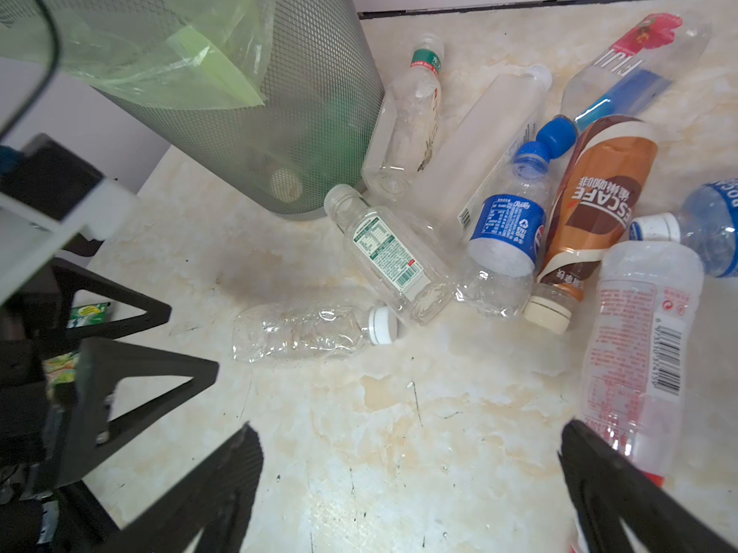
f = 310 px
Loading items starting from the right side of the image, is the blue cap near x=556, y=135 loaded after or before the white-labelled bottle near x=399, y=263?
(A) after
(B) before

B

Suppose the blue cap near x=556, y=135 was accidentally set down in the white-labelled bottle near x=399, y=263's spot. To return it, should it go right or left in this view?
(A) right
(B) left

A

